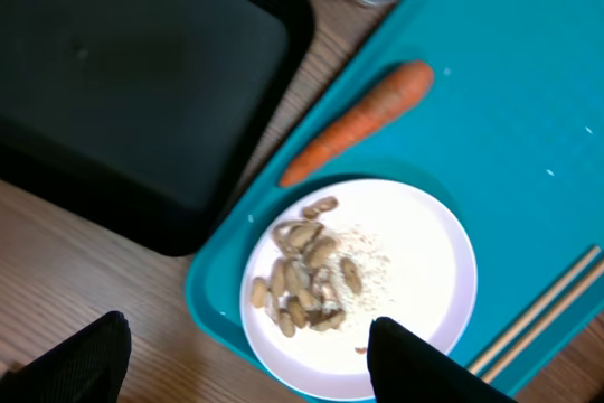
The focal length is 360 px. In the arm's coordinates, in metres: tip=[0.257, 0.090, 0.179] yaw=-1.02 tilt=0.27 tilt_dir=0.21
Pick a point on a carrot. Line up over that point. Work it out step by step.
Carrot: at (399, 91)
Spot straight below the gripper: (227, 198)
Error right in the image ≈ 0.115 m
Error up in the image ≈ 0.078 m
Image right, in the arm's axes = (cos(yaw), sin(yaw)) = (cos(-1.02), sin(-1.02)) = (0.523, -0.852)
Image up, in the arm's axes = (-sin(yaw), cos(yaw)) = (0.852, 0.523)
Move = error right × image right + error up × image up = 0.115 × (0.523, -0.852) + 0.078 × (0.852, 0.523) = (0.127, -0.057) m
Goal = tip + move = (0.257, 0.090) + (0.127, -0.057) = (0.384, 0.033) m
Length of the move = √(0.127² + (-0.057)²) = 0.139 m
Lined up before moving (within 0.02 m)? 0.139 ≥ 0.02, so no
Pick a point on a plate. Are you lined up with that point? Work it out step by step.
Plate: at (397, 230)
Spot straight below the gripper: (227, 198)
Error right in the image ≈ 0.133 m
Error up in the image ≈ -0.024 m
Image right, in the arm's axes = (cos(yaw), sin(yaw)) = (cos(-1.02), sin(-1.02)) = (0.523, -0.852)
Image up, in the arm's axes = (-sin(yaw), cos(yaw)) = (0.852, 0.523)
Move = error right × image right + error up × image up = 0.133 × (0.523, -0.852) + (-0.024) × (0.852, 0.523) = (0.049, -0.126) m
Goal = tip + move = (0.257, 0.090) + (0.049, -0.126) = (0.306, -0.036) m
Length of the move = √(0.049² + (-0.126)²) = 0.135 m
Lined up (within 0.02 m)? 0.135 ≥ 0.02, so no
